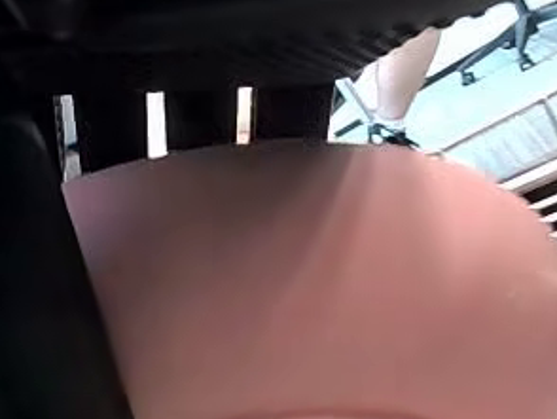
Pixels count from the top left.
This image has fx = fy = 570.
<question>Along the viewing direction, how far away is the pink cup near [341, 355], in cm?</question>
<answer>From the lens, the pink cup near [341, 355] is about 10.5 centimeters away.</answer>
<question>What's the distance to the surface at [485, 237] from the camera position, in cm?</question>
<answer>From the lens, the surface at [485, 237] is about 11.9 centimeters away.</answer>
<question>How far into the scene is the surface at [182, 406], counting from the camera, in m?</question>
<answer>The surface at [182, 406] appears at a camera distance of 0.090 meters.</answer>
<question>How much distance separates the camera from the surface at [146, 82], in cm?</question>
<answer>The distance from the camera to the surface at [146, 82] is 7.4 centimeters.</answer>
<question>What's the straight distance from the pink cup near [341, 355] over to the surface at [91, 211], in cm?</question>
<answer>The 3D distance between the pink cup near [341, 355] and the surface at [91, 211] comes to 5.1 centimeters.</answer>
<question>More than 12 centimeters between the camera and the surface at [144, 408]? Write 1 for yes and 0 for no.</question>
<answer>0</answer>
